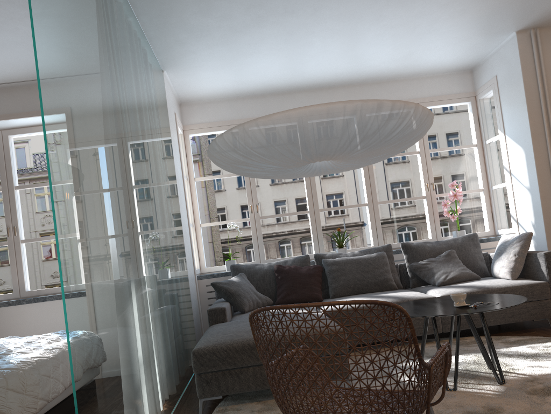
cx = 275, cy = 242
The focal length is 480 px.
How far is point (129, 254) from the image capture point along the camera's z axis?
98.3 inches

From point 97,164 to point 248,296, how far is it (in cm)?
245

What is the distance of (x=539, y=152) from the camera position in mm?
4638

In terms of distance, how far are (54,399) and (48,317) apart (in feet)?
6.14

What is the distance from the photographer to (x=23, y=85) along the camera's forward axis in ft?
14.6

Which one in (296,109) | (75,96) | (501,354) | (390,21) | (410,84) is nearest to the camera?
(75,96)

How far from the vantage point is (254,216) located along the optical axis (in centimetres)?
547

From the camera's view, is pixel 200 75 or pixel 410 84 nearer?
pixel 200 75

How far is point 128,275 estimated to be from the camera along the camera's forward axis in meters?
2.42

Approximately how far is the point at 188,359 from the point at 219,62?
2.73 m

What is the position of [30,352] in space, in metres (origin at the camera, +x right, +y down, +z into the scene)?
(-1.45, 0.65, 2.82)

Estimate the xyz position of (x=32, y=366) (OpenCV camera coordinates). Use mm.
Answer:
(-1317, 671, 2580)

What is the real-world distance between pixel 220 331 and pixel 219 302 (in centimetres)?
98

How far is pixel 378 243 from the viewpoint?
18.0ft

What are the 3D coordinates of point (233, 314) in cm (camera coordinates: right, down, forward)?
(-41, 69, 460)

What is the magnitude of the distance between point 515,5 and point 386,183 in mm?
51866

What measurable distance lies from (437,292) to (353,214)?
54798 millimetres

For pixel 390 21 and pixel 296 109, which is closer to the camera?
pixel 296 109

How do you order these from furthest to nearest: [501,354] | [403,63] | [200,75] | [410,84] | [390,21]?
1. [410,84]
2. [403,63]
3. [200,75]
4. [390,21]
5. [501,354]

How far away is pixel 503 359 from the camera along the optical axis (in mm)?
3245

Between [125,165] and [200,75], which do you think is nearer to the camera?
[125,165]

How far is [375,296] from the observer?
13.8ft

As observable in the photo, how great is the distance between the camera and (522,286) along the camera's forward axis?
400 cm
